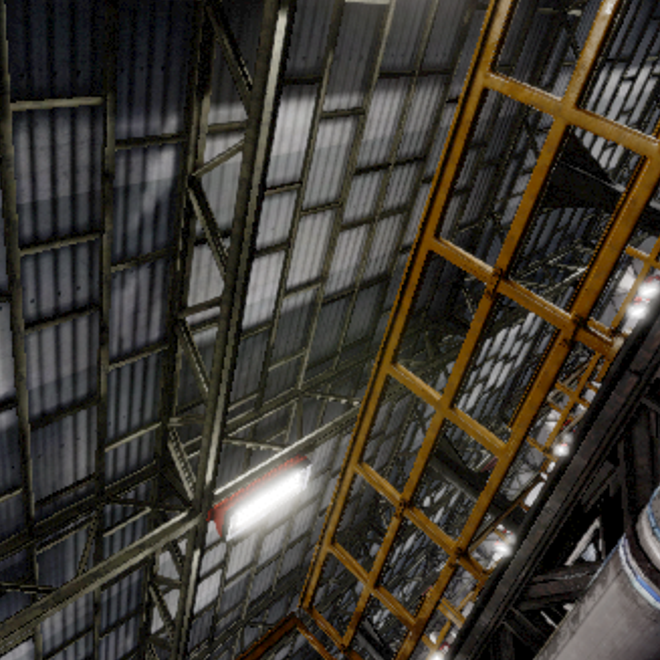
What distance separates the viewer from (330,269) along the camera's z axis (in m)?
10.2

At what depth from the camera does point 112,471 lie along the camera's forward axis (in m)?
9.23

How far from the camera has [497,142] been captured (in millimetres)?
12105

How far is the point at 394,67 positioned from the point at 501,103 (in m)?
3.42

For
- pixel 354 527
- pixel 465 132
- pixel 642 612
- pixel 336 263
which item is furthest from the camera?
pixel 354 527

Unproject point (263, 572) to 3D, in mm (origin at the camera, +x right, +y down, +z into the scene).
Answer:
(-1528, 5609, 15632)

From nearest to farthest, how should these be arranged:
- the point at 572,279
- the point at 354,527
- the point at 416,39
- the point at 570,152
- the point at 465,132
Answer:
the point at 465,132 → the point at 416,39 → the point at 570,152 → the point at 572,279 → the point at 354,527

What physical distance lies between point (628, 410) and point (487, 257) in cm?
1216

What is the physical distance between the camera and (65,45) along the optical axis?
5.41 meters

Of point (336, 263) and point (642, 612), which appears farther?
point (336, 263)

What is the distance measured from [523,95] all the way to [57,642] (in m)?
11.1

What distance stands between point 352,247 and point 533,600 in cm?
709

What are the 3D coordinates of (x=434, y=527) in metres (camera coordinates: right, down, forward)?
(0.76, 1.39, 4.67)

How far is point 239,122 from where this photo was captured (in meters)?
7.20

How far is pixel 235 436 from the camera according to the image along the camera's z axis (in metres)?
10.5

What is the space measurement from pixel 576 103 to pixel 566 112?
0.19ft

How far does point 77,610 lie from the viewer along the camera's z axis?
34.9ft

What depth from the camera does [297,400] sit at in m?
11.7

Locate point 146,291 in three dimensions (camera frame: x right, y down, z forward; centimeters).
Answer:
(-216, -49, 773)

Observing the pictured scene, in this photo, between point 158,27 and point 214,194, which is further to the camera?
point 214,194

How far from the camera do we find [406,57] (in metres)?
8.72

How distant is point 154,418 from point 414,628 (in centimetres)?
526
